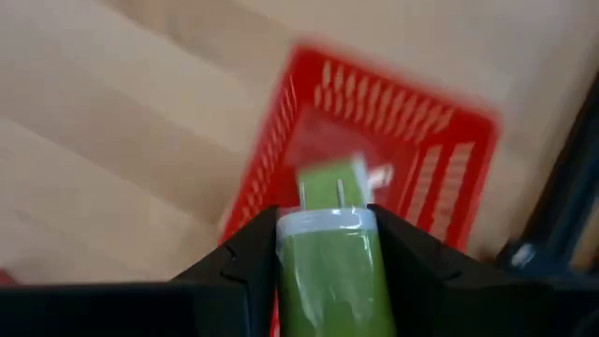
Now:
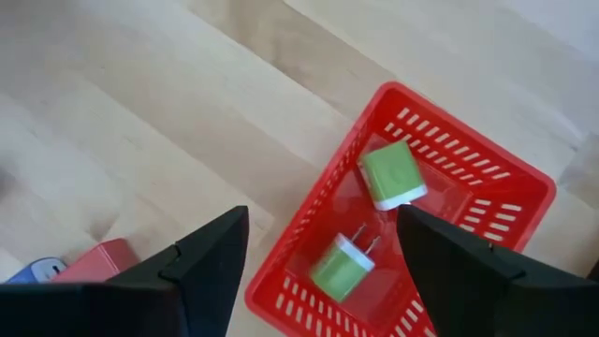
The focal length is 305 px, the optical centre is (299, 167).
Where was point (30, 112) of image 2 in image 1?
out of view
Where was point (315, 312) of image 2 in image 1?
hidden
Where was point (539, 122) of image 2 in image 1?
[475, 68]
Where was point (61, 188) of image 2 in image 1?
out of view
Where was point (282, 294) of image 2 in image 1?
hidden
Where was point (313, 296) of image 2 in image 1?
hidden
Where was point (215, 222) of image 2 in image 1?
on the gripper
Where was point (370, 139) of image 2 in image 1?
[302, 110]
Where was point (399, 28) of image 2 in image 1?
out of view
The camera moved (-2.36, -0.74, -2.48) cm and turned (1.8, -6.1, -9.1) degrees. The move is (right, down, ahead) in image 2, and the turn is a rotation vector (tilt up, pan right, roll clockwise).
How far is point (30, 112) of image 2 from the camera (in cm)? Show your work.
In image 1: out of view, so can't triangulate
Depth: about 23.9 cm
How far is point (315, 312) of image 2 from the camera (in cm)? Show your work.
In image 1: hidden, so can't triangulate
Depth: about 19.4 cm
